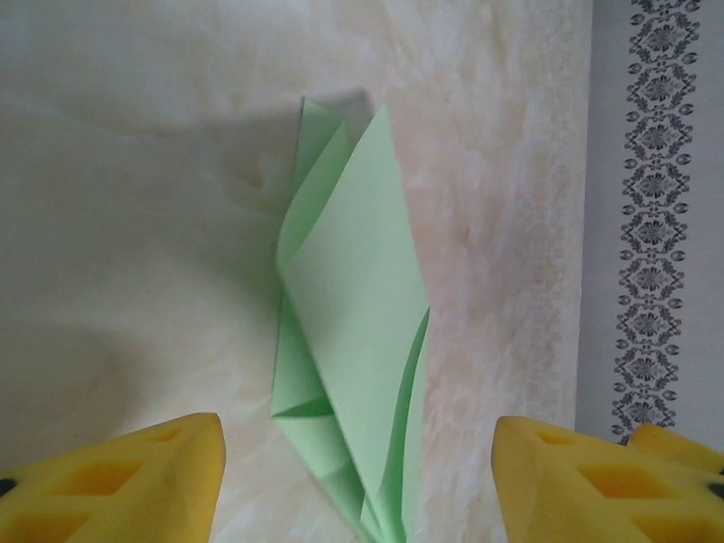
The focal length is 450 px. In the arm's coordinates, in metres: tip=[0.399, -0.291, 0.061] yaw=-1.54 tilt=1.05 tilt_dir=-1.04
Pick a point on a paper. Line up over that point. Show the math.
Paper: pixel (347, 398)
Where the gripper would land: (223, 401)
Gap right in the picture ≈ 0.054 m
Gap up in the picture ≈ -0.012 m
Picture right, in the arm's axes = (cos(yaw), sin(yaw)) = (cos(-1.54), sin(-1.54)) = (0.031, -1.000)
Picture up, in the arm's axes = (-sin(yaw), cos(yaw)) = (1.000, 0.031)
Move = gap right * picture right + gap up * picture up = 0.054 * (0.031, -1.000) + (-0.012) * (1.000, 0.031) = (-0.010, -0.054) m
Goal = tip + move = (0.399, -0.291) + (-0.010, -0.054) = (0.389, -0.345) m
Length of the move = sqrt((-0.010)^2 + (-0.054)^2) = 0.055 m
Lined up already (within 0.02 m)? 0.055 >= 0.02, so no
